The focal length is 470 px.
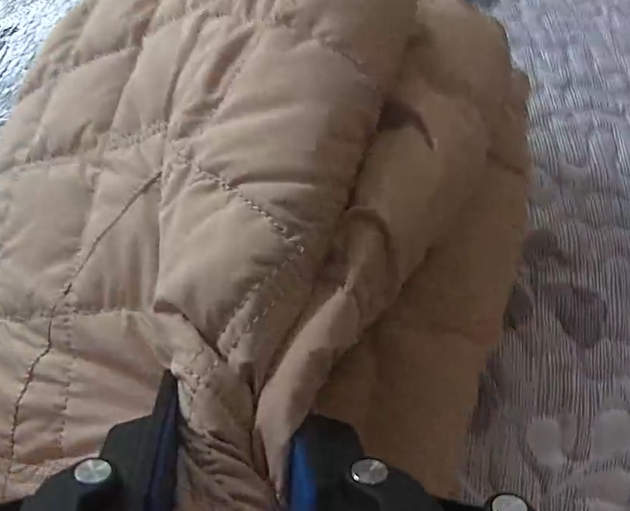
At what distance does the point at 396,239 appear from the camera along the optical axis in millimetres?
132

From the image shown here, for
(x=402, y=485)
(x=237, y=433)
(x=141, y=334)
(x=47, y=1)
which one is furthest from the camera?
(x=47, y=1)

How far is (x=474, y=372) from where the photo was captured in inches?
6.05

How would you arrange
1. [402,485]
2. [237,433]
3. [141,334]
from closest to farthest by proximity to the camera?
1. [402,485]
2. [237,433]
3. [141,334]

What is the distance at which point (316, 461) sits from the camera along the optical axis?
0.090 m

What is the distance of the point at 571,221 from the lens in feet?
0.609

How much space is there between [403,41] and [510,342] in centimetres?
12.2

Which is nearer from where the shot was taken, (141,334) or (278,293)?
(278,293)

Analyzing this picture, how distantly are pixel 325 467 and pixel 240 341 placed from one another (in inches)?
1.50

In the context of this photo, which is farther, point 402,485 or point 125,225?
point 125,225

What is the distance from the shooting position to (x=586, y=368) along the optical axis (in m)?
0.164

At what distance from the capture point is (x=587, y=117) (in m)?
0.201

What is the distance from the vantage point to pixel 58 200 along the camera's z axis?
19.3cm

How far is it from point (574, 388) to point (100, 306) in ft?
0.624

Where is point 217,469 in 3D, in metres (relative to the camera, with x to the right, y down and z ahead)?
(-0.022, 0.051, 0.101)

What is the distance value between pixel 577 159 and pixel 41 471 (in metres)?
0.269

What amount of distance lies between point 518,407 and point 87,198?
200mm

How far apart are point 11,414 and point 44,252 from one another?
75 mm

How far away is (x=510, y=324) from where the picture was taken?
0.180 metres

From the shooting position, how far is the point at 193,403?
108mm

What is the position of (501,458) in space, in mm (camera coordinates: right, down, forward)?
(77, 78, 163)

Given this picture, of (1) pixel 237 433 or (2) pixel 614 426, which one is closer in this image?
(1) pixel 237 433

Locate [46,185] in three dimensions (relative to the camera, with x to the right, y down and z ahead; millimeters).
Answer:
(-130, -36, 201)
